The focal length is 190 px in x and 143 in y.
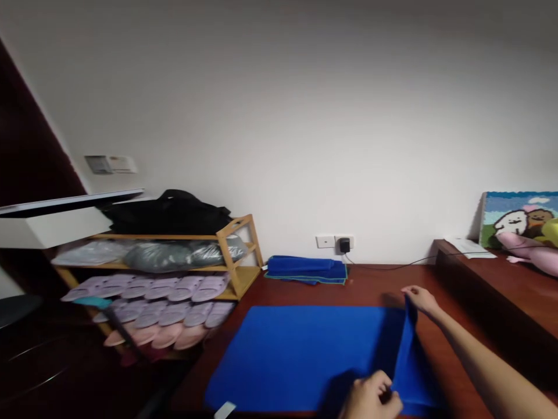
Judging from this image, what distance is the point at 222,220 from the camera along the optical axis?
2.959 ft

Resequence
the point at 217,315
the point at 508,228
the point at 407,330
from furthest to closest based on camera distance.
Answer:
the point at 217,315 > the point at 508,228 > the point at 407,330

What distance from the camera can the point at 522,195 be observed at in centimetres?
50.4

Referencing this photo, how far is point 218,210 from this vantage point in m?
0.870

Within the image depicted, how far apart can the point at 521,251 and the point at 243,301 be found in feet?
3.453

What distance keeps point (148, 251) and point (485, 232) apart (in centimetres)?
130.3

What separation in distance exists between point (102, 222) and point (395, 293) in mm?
1159

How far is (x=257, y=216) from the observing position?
111.4 centimetres

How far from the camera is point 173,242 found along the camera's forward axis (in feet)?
2.748

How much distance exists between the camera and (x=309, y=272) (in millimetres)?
821

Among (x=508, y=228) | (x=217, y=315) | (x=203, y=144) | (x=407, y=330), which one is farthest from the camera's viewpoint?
(x=203, y=144)

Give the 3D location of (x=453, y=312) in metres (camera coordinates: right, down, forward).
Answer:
(0.554, 0.445, 0.483)

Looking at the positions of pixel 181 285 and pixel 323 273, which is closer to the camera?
pixel 323 273

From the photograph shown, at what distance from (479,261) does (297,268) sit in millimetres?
731

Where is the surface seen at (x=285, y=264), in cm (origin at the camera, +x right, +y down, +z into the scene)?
(3.6, 33.9, 89.8)

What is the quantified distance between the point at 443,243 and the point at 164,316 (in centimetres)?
130.2

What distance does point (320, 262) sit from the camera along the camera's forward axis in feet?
2.765

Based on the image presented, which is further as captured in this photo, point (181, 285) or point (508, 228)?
point (181, 285)

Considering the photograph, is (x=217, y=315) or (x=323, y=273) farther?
(x=217, y=315)

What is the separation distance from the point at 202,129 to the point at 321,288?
1250mm

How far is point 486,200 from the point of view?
0.554 m

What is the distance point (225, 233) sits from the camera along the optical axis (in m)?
0.694

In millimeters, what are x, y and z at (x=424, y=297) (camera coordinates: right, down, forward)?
(389, 320, 426)
